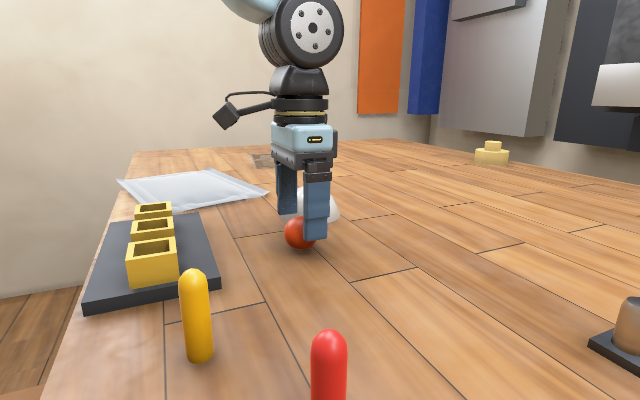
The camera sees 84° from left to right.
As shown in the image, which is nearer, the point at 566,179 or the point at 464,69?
the point at 566,179

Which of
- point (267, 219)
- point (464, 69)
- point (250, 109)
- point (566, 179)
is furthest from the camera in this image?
point (464, 69)

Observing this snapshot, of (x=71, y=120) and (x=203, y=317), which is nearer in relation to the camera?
(x=203, y=317)

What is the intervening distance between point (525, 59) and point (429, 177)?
3.880 ft

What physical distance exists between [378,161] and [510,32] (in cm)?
117.5

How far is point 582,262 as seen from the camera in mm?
422

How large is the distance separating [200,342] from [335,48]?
12.47 inches

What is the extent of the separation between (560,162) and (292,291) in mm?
1813

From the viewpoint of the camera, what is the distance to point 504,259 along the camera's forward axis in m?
0.43

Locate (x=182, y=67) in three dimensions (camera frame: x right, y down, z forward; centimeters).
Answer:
(-69.1, -66.6, 177.6)

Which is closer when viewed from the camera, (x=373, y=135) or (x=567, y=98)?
(x=567, y=98)

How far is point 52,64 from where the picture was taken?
1568 mm

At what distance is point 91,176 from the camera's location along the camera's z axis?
1.74 metres

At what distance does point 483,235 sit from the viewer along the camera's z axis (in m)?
0.50

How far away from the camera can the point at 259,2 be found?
35.0cm

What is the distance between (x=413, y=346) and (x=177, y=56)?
1.86m

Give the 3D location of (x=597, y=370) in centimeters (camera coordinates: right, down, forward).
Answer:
(20.2, 12.4, 25.7)

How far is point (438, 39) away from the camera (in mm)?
2078

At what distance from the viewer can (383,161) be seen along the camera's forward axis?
3.424 feet

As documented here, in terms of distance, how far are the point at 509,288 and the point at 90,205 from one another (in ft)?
6.41

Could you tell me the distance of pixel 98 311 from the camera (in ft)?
1.04

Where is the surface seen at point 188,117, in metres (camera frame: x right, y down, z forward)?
(-0.688, -0.432, 1.849)

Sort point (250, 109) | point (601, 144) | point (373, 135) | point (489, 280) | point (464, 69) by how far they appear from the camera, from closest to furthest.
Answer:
point (489, 280) < point (250, 109) < point (601, 144) < point (464, 69) < point (373, 135)
